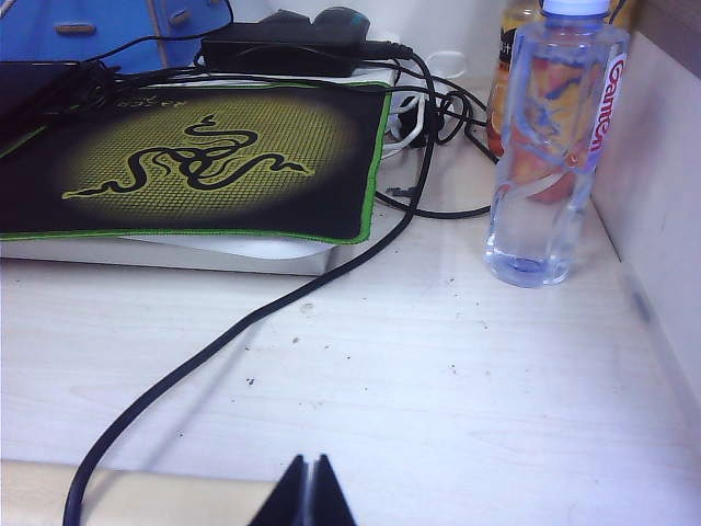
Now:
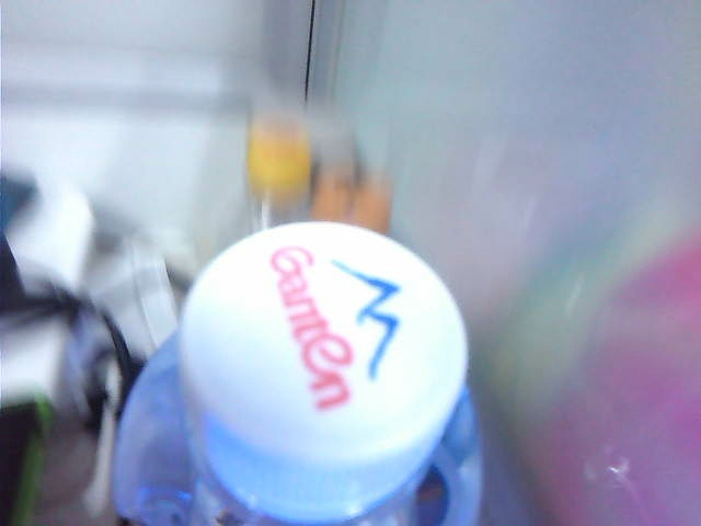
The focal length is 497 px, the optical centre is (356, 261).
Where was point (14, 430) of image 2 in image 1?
[373, 96]
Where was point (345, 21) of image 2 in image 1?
out of view
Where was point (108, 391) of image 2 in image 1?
[416, 108]
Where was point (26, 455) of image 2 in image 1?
[381, 103]
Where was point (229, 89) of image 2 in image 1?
out of view
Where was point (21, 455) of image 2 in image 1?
[378, 103]
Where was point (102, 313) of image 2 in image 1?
[417, 59]
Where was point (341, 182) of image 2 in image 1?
out of view
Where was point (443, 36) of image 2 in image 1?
out of view
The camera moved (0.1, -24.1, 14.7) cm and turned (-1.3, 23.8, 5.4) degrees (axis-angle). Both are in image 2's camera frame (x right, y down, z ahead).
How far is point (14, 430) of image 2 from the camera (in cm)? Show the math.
In image 1: (373, 96)
Lens distortion: small
Corrected for the turn = (373, 96) rotated by (1.3, -23.8, -5.4) degrees = (138, 78)
Parallax in y = 78 - 430 = -352 px
Pixels from centre = 78 - 261 = -183 px
Depth = (focal length * move down - pixels from centre * move ahead) / parallax = (497 * (-24.1) - (-183) * 14.7) / (-352) = (-11977.7 - (-2690.1)) / (-352) = -9287.6 / (-352) = 26.4 cm
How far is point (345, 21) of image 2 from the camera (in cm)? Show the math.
In image 1: out of view, so can't triangulate
Depth ≈ 36.9 cm
